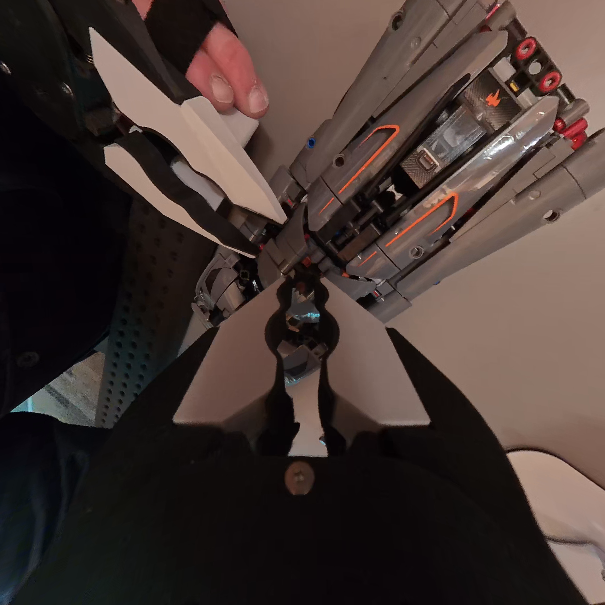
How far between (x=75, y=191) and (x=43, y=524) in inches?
11.44

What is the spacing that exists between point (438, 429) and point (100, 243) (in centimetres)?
33.8

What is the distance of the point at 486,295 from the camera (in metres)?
0.190

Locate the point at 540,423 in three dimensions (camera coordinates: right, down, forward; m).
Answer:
(0.195, 0.099, 0.207)

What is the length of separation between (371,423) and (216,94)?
0.520 ft

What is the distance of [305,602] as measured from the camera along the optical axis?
0.036 meters

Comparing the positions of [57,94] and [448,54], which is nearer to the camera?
[448,54]

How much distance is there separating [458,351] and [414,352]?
0.519 feet

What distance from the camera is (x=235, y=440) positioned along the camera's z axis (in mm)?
59

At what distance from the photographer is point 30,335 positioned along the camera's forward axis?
22.9 centimetres

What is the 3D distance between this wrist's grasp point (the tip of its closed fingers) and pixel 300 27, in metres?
0.175

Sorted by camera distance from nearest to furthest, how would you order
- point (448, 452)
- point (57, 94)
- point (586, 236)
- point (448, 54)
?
point (448, 452) < point (448, 54) < point (57, 94) < point (586, 236)

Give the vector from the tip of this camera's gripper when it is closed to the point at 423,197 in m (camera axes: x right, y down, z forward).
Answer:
(0.058, -0.036, -0.031)

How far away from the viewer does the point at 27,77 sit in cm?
12.6

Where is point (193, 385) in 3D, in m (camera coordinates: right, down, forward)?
(-0.031, 0.023, 0.072)

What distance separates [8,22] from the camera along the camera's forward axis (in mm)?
108

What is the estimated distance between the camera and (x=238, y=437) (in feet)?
0.194

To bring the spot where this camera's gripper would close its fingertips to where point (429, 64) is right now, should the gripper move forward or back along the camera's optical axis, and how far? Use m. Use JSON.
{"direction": "back", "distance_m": 0.044}

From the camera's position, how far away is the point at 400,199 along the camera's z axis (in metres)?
0.129

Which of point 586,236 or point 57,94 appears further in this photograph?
point 586,236

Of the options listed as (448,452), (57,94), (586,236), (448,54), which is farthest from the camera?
(586,236)

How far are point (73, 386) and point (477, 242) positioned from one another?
2683 millimetres

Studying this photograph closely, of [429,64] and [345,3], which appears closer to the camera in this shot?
[429,64]

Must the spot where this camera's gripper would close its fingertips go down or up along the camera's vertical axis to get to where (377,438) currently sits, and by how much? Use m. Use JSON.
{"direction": "down", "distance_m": 0.047}

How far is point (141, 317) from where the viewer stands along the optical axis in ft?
1.002

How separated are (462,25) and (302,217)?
3.92 inches

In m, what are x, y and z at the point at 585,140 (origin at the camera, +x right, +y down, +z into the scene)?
(0.115, -0.066, 0.103)
